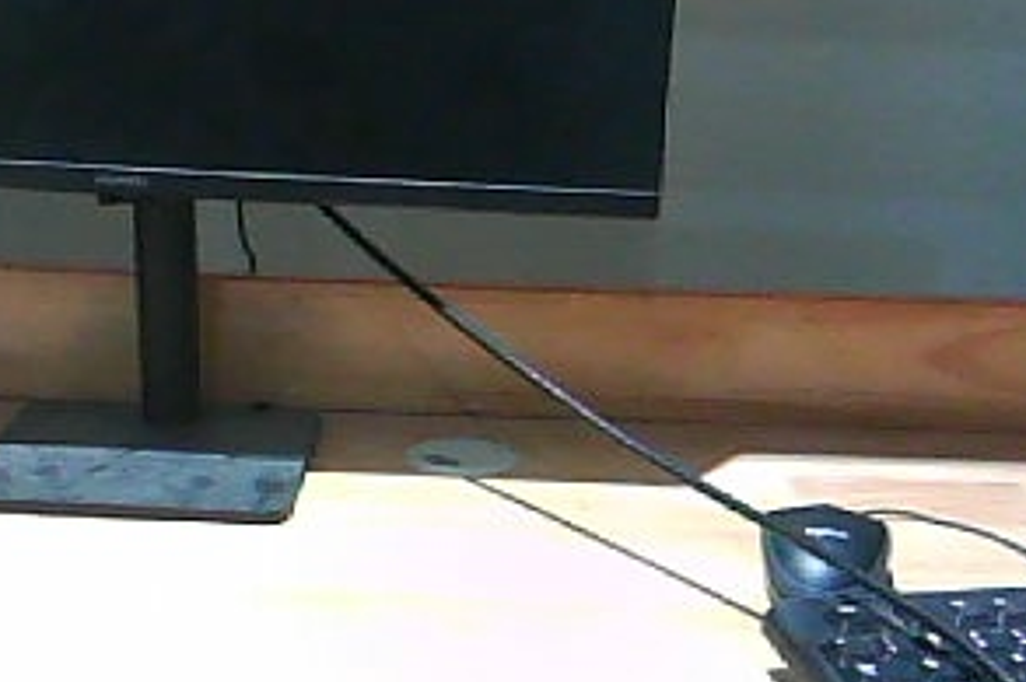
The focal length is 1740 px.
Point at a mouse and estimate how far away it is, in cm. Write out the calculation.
Position in the image: (852, 540)
Endpoints: (764, 557), (888, 540)
Size in the image = √((888 − 764)² + (557 − 540)²) = 125 px
Physical size ≈ 5.9 cm
Distance = focal length × physical size ÷ size in the image = 1740 × 5.9 ÷ 125 = 82.1 cm
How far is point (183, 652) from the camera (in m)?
0.732
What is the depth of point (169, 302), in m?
0.979
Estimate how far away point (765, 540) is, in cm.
84.8
